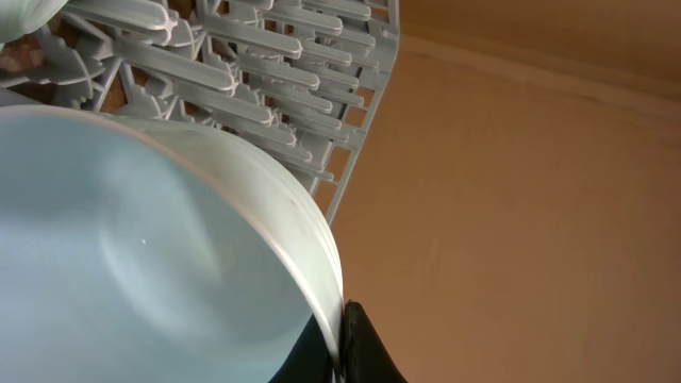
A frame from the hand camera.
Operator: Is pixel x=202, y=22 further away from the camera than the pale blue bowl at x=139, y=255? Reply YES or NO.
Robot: YES
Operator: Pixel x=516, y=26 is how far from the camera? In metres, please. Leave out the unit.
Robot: 0.505
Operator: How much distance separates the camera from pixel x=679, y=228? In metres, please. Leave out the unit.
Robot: 0.520
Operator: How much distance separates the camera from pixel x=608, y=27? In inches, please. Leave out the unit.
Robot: 17.7
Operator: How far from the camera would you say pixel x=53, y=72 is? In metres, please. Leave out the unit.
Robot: 0.168
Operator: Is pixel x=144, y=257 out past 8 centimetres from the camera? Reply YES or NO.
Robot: YES
